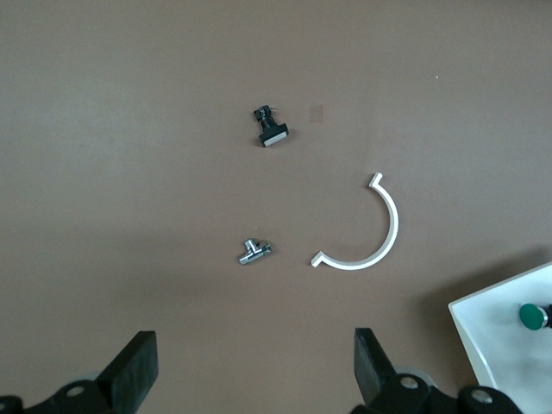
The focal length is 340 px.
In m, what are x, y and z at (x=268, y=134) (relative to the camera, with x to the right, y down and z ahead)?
(-0.016, -0.124, 0.548)

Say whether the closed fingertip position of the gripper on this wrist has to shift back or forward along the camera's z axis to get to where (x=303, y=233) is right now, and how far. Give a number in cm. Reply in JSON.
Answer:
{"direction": "forward", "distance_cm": 42.4}

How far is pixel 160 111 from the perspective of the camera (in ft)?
1.899

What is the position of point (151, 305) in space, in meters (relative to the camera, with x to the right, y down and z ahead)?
(-0.231, 0.173, 0.605)

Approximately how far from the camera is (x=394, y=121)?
57.1 centimetres

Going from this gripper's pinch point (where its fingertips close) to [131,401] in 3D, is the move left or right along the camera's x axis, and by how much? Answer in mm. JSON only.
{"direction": "left", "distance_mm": 45}

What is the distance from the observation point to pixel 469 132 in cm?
56.9

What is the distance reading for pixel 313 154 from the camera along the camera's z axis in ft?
1.897

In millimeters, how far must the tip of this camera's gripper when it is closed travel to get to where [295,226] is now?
427

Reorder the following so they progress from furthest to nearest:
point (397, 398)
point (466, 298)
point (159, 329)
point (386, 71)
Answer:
point (159, 329) > point (386, 71) > point (466, 298) > point (397, 398)

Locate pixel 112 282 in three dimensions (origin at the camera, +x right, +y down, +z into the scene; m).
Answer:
(-0.302, 0.130, 0.603)

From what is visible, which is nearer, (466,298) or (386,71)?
(466,298)

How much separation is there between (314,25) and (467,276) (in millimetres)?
511

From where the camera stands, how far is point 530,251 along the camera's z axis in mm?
582

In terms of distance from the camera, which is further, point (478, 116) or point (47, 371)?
point (47, 371)

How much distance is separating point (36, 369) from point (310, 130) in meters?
0.669

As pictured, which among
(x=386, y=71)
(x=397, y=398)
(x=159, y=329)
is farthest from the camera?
(x=159, y=329)

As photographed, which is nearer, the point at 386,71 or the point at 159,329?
the point at 386,71

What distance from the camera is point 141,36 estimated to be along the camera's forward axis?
56.9 cm

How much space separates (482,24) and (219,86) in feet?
1.491

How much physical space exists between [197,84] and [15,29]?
32.6 centimetres

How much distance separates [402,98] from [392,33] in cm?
11.0

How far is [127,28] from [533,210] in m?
0.770

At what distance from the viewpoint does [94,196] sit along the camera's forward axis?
0.593m

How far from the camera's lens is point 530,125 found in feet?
1.856

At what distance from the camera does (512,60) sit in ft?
1.832

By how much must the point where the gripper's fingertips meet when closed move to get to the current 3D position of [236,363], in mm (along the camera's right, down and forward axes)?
(-66, 217, 445)
